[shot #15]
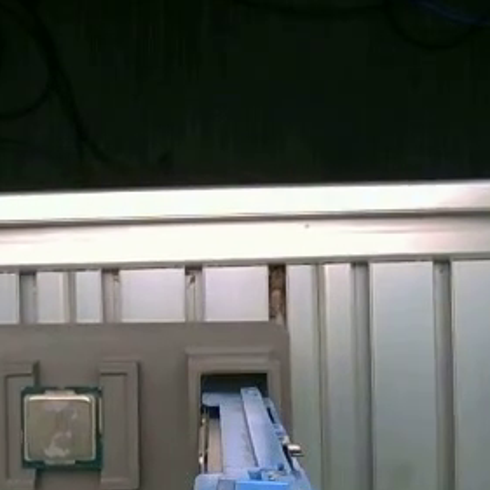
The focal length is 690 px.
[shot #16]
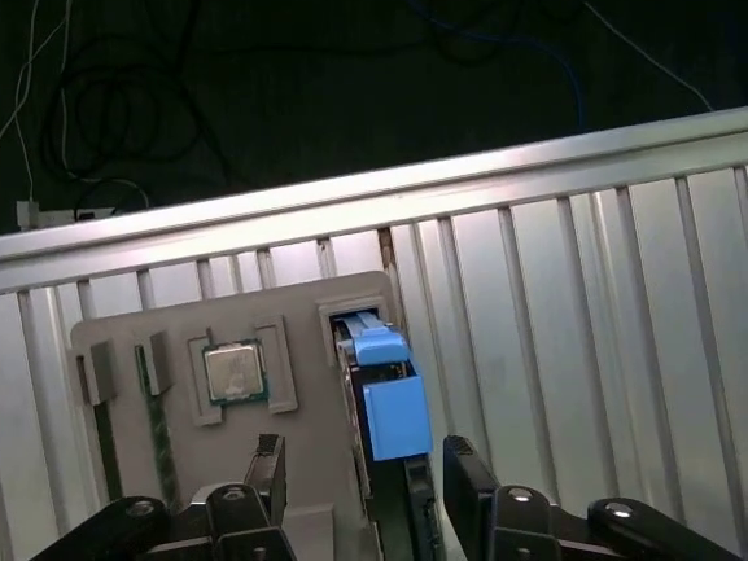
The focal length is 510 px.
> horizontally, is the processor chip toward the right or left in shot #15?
left
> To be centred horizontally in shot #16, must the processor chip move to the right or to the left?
right
